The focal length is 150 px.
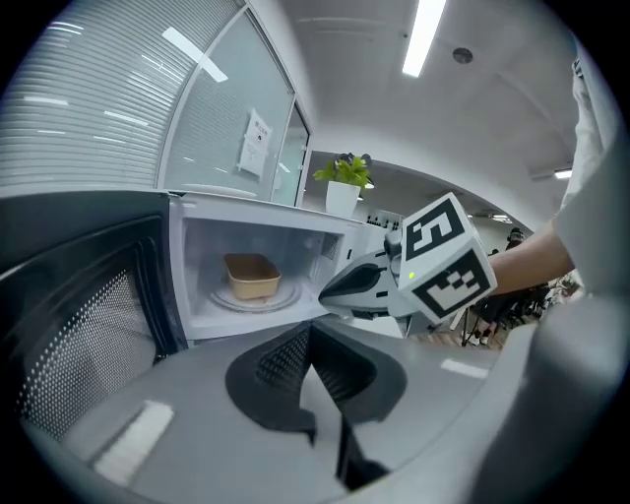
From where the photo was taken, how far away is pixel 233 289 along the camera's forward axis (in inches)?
11.32

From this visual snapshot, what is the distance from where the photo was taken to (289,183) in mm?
2051

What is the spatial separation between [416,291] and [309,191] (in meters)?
3.75

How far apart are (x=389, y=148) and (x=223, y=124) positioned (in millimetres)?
2512

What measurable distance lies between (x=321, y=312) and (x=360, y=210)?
3.91m

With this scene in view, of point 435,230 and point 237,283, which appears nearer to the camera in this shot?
point 435,230

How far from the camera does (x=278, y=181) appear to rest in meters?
1.68

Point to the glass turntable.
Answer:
(286,294)

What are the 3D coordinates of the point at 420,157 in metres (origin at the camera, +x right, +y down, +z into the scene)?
(1.849, -1.590, 1.975)

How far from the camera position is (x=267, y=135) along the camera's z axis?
1087mm

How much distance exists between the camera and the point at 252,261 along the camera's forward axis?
415mm

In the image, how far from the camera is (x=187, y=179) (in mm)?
577

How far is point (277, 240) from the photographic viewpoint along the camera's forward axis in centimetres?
51.5

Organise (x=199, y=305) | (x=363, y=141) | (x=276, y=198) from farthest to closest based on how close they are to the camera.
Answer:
1. (x=363, y=141)
2. (x=276, y=198)
3. (x=199, y=305)

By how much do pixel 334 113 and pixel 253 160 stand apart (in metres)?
2.22

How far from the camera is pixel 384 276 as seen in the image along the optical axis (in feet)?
0.51

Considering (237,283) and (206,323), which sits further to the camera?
(237,283)

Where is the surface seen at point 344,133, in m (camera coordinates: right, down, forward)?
(0.539, -2.040, 2.165)
